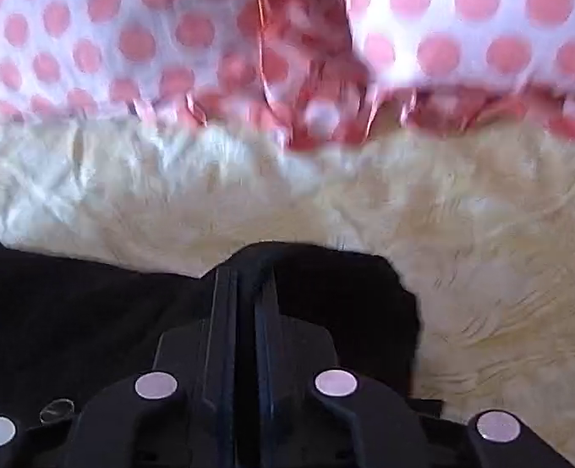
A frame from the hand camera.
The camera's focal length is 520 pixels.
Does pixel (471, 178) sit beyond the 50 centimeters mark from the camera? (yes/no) no
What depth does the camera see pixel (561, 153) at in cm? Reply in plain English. The depth is 28 centimeters.
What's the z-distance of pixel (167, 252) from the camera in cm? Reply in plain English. Maybe 28 centimeters.
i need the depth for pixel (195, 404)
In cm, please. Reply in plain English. The depth is 8 centimeters.
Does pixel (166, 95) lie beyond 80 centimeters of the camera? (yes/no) no
